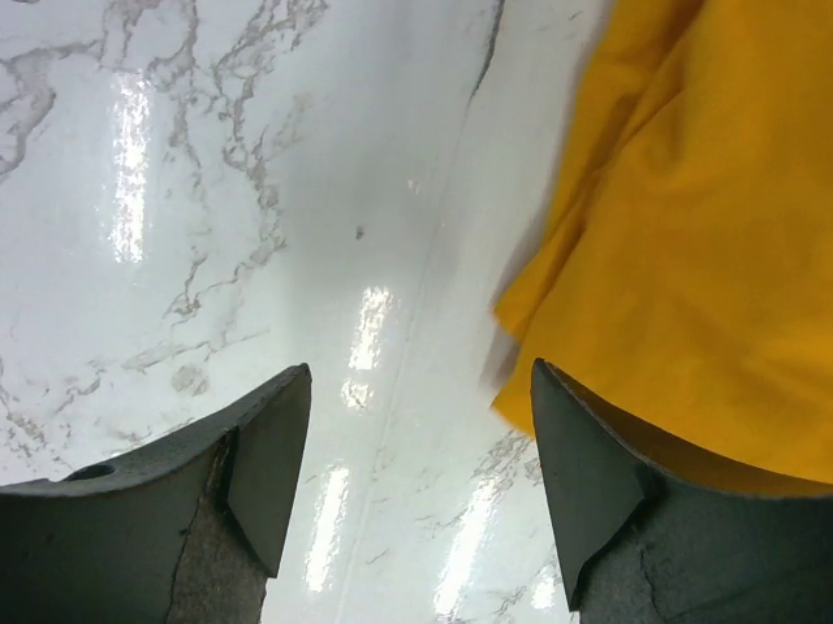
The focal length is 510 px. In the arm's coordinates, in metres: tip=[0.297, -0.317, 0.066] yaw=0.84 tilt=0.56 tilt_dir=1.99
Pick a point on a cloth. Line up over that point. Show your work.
Cloth: pixel (674, 289)
Going straight down, the gripper lands at: (385, 313)
Error right in the picture ~ 0.102 m
Error up in the picture ~ 0.012 m
Picture right, in the arm's axes = (cos(yaw), sin(yaw)) = (cos(0.84), sin(0.84)) = (0.667, 0.745)
Picture up, in the arm's axes = (-sin(yaw), cos(yaw)) = (-0.745, 0.667)
Move = error right * picture right + error up * picture up = 0.102 * (0.667, 0.745) + 0.012 * (-0.745, 0.667) = (0.059, 0.084) m
New position = tip + move = (0.297, -0.317) + (0.059, 0.084) = (0.356, -0.233) m
Length of the move = sqrt(0.059**2 + 0.084**2) = 0.103 m
Lined up before the move (within 0.02 m)? 0.103 >= 0.02, so no
